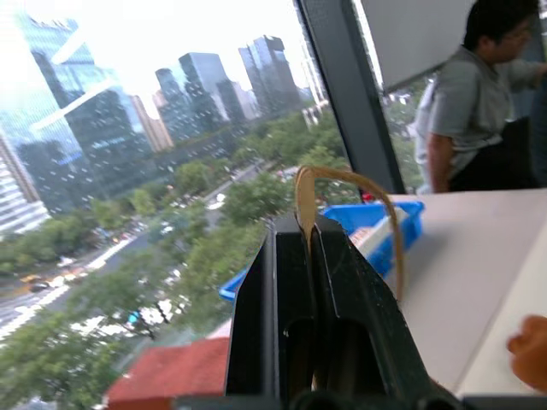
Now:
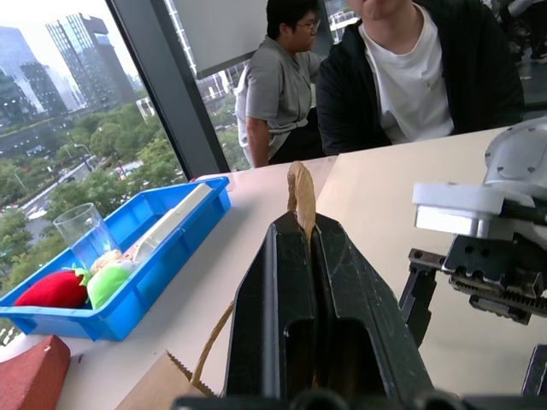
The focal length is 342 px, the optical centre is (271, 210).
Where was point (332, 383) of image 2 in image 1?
on the gripper
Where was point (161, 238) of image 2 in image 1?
hidden
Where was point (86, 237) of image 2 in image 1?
hidden
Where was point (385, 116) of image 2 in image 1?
out of view
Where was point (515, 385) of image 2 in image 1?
out of view
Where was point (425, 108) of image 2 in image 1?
out of view
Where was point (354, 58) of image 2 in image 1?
out of view
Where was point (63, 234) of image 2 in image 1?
hidden
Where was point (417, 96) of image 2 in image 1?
out of view
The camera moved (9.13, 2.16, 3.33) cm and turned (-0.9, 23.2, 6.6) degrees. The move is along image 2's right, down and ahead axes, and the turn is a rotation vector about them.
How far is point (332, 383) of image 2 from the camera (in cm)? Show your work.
Match in image 1: it moves with the camera, so can't triangulate
Depth by eye: about 6.7 cm
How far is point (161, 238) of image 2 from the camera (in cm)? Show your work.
Match in image 1: hidden, so can't triangulate
Depth by eye: about 48.2 cm
